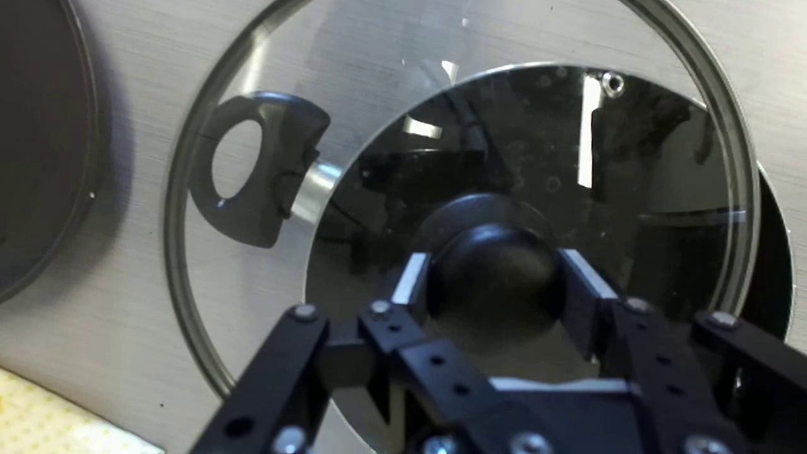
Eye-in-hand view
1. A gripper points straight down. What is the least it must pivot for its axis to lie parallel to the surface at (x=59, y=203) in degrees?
74 deg.
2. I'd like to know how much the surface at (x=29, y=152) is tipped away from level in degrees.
11 deg.
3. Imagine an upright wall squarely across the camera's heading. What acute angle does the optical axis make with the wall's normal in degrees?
78 deg.
